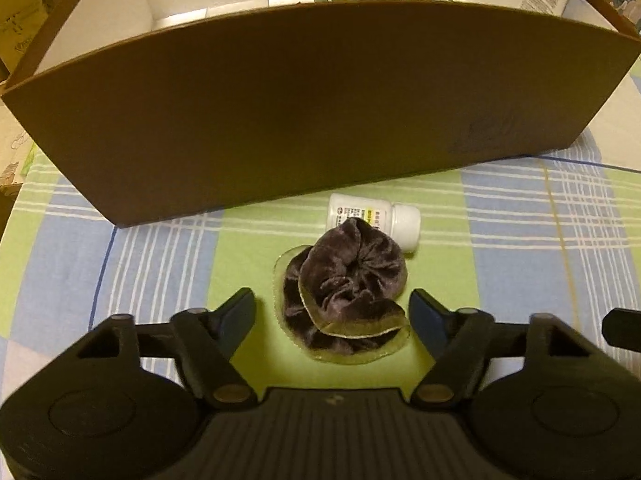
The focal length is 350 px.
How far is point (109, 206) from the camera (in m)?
0.165
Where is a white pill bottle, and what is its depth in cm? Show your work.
Position in the image: (398, 220)
Opposite edges: (327, 213), (419, 231)
Size in the image = √((419 − 327)² + (231 − 213)²) = 94 px
Real size ≈ 4.7 cm
Depth = focal length × real size ÷ size in the image = 350 × 4.7 ÷ 94 = 17.5 cm
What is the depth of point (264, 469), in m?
0.041
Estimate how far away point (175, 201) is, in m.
0.178
